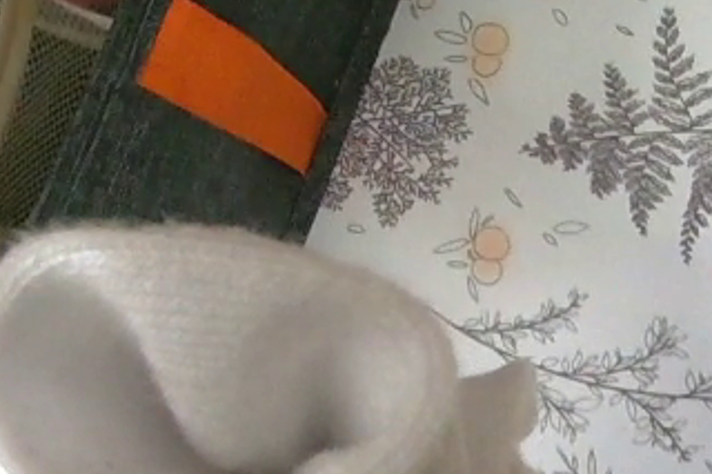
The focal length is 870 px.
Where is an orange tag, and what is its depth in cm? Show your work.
Position in the image: (230, 83)
Edge pixels: (217, 127), (259, 48)
Span in pixels = √((259 - 217)² + (127 - 48)²) = 89 px
Actual span ≈ 2.0 cm
Distance = focal length × actual span / span in pixels = 870 × 2.0 / 89 = 19.6 cm
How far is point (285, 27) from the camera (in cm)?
21.5
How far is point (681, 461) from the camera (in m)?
0.215
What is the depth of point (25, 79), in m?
0.304
